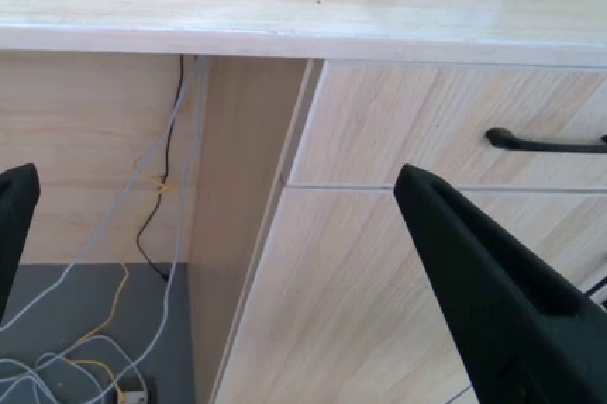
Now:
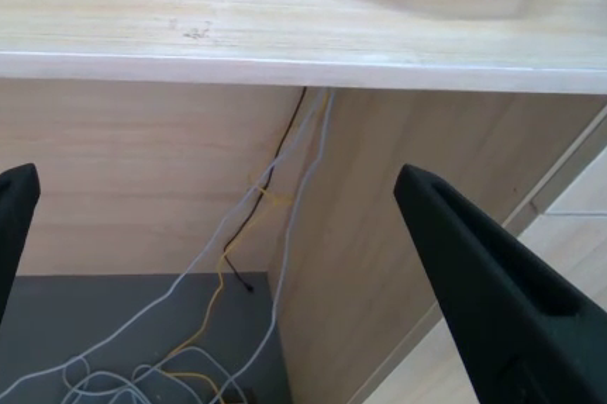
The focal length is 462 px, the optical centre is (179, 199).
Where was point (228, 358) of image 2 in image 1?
[132, 346]
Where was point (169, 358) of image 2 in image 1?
[75, 346]
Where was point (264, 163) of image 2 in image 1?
[157, 151]
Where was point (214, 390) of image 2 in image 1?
[111, 378]
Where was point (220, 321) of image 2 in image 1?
[131, 310]
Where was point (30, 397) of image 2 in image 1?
out of view
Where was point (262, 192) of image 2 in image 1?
[162, 180]
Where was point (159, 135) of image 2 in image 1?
[46, 122]
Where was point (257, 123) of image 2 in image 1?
[141, 109]
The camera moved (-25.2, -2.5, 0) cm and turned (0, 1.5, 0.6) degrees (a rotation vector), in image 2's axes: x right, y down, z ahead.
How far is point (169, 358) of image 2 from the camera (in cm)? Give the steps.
In image 1: (75, 346)
Lens distortion: small
With the camera's turn undone = (75, 346) rotated by (0, -1.5, -0.6) degrees = (64, 348)
Disparity in x = 64 - 169 = -105 px
Pixels from centre = 64 - 179 = -115 px
Depth = (focal length * move right - pixels from centre * move ahead) / disparity = (462 * (-25.2) - (-115) * 0) / (-105) = (-11642.4 - 0) / (-105) = -11642.4 / (-105) = 110.9 cm
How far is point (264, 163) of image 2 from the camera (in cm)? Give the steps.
In image 1: (157, 151)
Lens distortion: small
With the camera's turn undone = (157, 151) rotated by (0, -1.5, -0.6) degrees = (144, 151)
Disparity in x = 144 - 264 = -120 px
Pixels from centre = 144 - 179 = -35 px
Depth = (focal length * move right - pixels from centre * move ahead) / disparity = (462 * (-25.2) - (-35) * 0) / (-120) = (-11642.4 - 0) / (-120) = -11642.4 / (-120) = 97.0 cm
